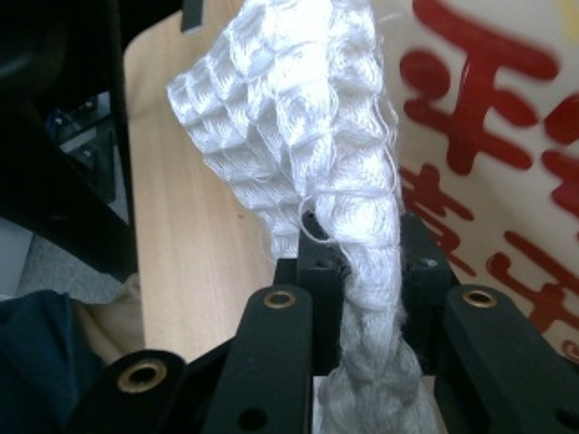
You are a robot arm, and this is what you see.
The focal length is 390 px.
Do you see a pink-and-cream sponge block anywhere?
No.
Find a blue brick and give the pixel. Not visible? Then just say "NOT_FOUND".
NOT_FOUND
Measure the surface at (344, 102) to the cloth near (304, 118), straight line. No need to be exact. Not visible? Then just say "NOT_FOUND".
1cm.
